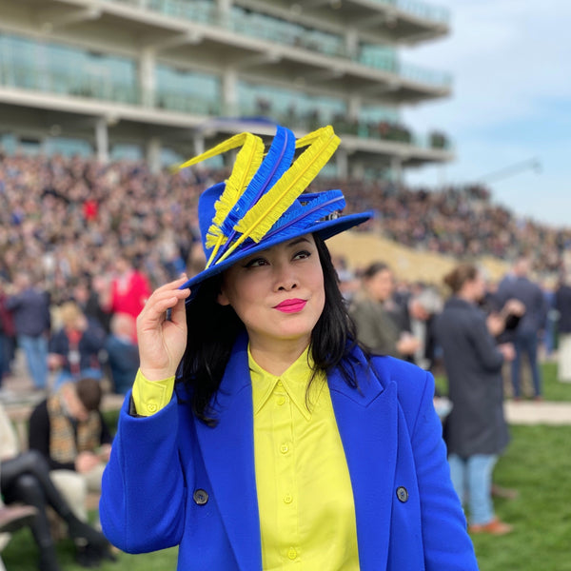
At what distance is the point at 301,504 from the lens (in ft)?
5.18

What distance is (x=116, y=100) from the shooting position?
3112 centimetres

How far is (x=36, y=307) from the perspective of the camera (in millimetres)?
10633

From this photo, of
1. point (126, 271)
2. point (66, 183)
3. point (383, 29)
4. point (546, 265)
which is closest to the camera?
point (126, 271)

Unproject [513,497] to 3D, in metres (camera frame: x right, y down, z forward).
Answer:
(1.87, 1.73, 5.93)

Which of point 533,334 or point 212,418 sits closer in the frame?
point 212,418

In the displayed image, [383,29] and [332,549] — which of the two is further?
[383,29]

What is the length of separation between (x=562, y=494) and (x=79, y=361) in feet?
17.7

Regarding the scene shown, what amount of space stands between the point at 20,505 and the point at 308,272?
12.3ft

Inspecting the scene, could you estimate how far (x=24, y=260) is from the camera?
1338 centimetres

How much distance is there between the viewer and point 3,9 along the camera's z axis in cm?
2838

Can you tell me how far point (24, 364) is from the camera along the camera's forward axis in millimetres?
13680

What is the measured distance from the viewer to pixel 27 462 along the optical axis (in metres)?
4.71

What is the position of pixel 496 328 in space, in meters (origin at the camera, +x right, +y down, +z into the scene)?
(1.59, 0.33, 5.47)

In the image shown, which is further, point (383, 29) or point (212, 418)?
point (383, 29)

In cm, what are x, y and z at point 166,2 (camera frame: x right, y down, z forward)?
(-529, -1255, 3209)

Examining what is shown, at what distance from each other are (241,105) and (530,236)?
16.6m

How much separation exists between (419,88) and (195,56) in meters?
16.5

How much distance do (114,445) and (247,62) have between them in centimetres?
3743

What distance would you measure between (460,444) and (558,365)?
28.3ft

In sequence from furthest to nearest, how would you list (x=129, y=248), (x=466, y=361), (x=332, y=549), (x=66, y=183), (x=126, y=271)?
(x=66, y=183), (x=129, y=248), (x=126, y=271), (x=466, y=361), (x=332, y=549)

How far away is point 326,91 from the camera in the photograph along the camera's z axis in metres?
43.4

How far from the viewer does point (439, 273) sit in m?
28.3
